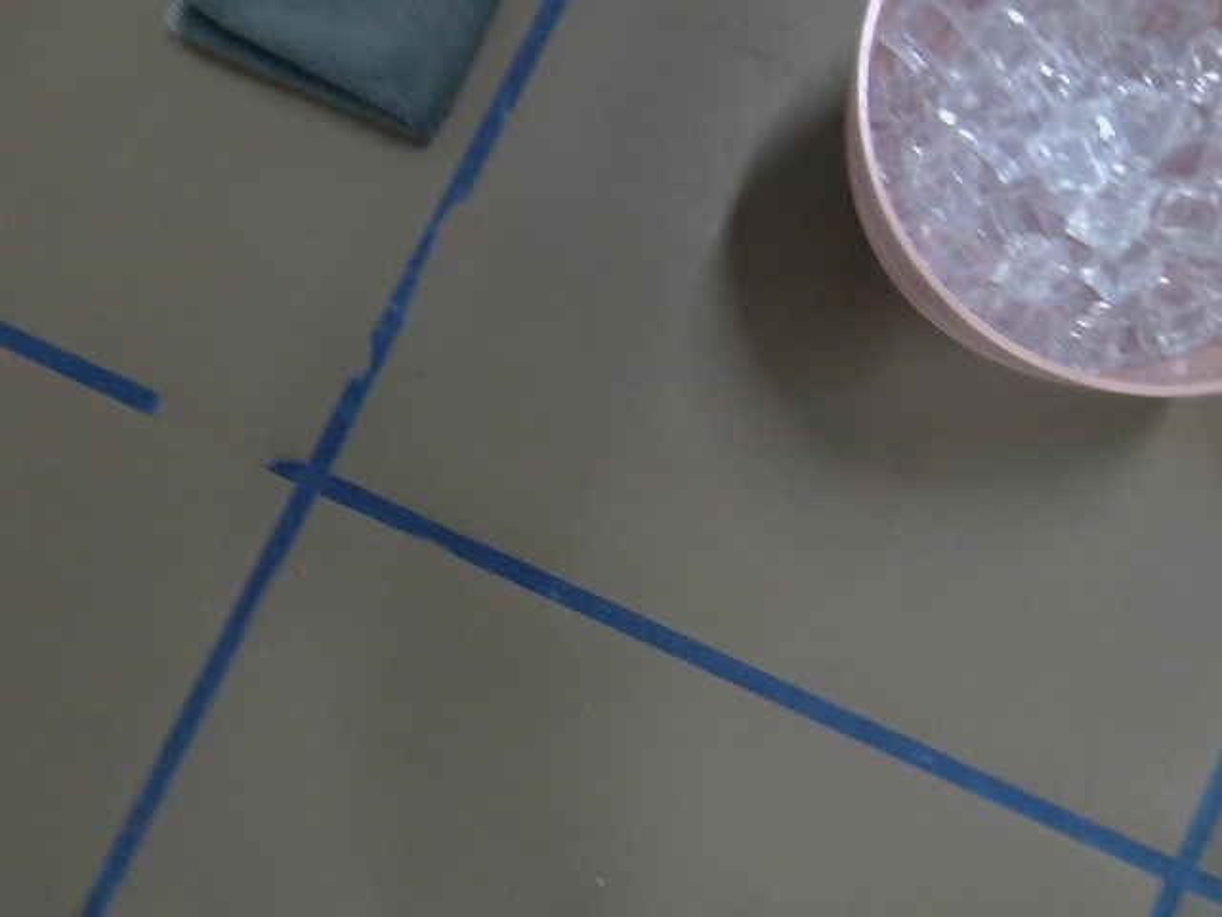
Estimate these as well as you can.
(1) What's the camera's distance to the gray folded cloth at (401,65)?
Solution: About 36.5 centimetres
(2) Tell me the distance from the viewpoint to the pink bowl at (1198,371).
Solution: About 32.2 centimetres
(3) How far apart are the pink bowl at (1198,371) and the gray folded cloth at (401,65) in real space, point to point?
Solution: About 33.1 centimetres
